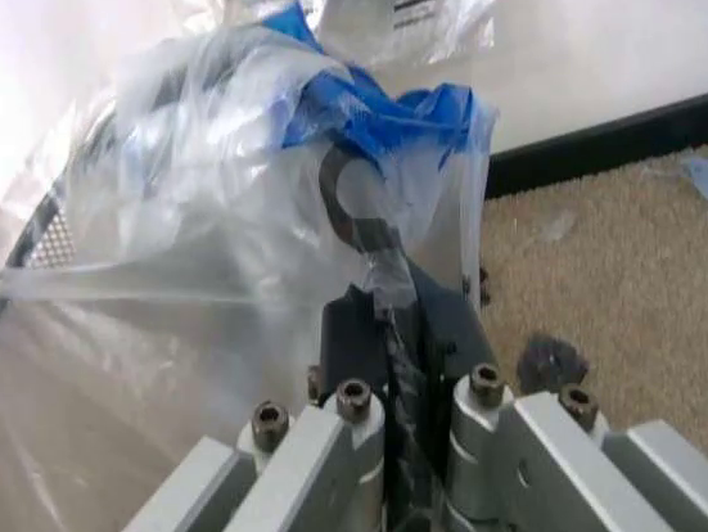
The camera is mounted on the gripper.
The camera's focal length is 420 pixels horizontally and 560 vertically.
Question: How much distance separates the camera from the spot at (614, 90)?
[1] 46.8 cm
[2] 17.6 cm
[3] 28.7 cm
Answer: 1

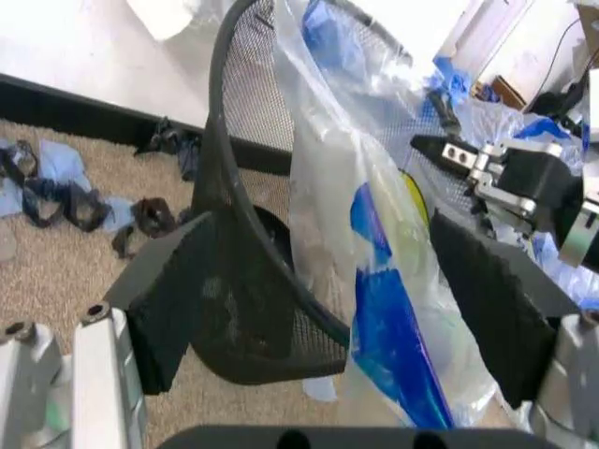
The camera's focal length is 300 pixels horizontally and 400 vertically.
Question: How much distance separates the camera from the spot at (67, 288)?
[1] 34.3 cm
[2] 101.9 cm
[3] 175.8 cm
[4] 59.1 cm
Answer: 1

